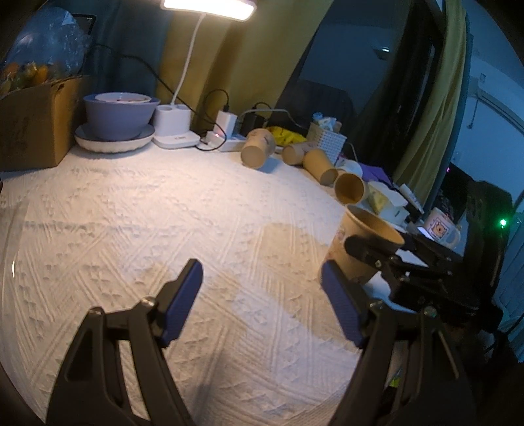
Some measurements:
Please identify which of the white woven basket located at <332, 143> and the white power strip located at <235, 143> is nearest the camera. the white power strip
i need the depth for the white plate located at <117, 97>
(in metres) about 0.292 meters
